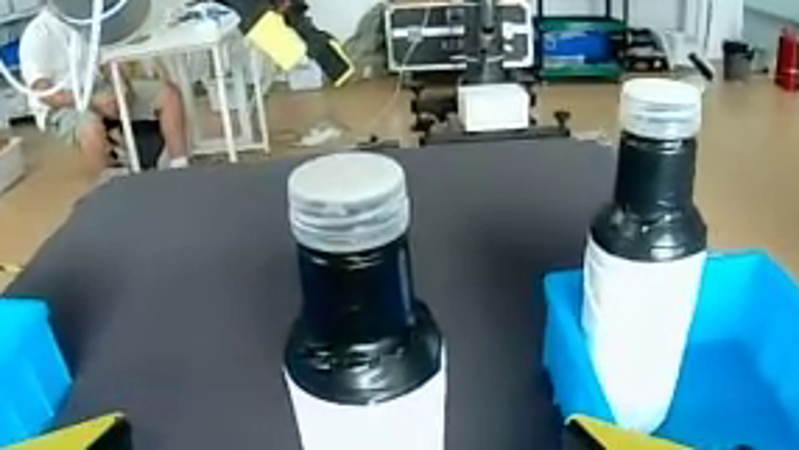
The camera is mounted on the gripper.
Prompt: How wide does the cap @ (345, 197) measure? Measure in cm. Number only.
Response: 3.8

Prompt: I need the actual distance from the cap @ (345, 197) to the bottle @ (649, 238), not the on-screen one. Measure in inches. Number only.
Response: 6.2

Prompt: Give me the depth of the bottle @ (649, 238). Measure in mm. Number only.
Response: 257

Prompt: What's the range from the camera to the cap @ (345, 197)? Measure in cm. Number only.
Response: 18.3

